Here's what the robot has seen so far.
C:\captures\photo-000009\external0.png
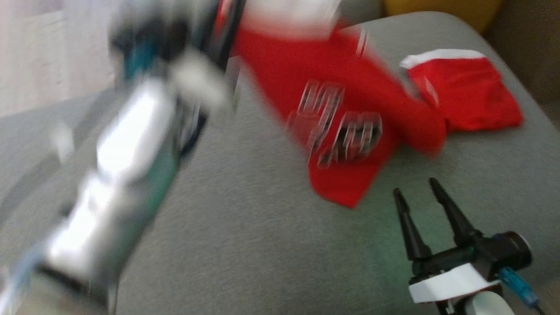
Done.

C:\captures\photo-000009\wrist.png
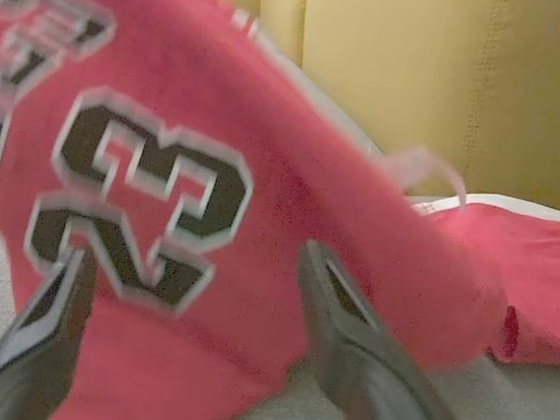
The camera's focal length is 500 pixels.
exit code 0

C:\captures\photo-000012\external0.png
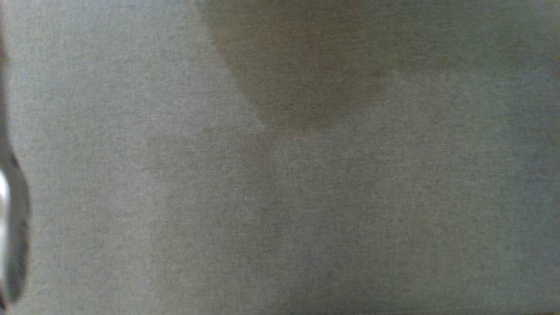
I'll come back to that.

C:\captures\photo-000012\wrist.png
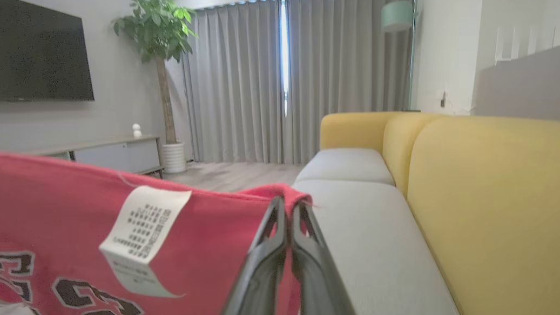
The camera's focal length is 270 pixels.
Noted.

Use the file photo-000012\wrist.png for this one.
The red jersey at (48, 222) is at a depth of 13.7 cm.
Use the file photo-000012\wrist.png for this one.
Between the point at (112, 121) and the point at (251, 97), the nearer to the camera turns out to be the point at (112, 121).
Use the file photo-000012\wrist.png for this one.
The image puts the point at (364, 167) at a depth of 158.5 cm.
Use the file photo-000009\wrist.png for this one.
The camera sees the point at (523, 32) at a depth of 57.5 cm.
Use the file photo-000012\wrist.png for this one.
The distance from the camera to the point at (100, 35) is 261.4 cm.
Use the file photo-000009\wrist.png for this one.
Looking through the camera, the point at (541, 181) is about 63.6 cm away.
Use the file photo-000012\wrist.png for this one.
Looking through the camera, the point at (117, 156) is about 236.7 cm away.
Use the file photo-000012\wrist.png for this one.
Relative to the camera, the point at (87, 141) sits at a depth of 240.4 cm.
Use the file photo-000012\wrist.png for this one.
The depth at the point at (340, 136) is 249.4 cm.
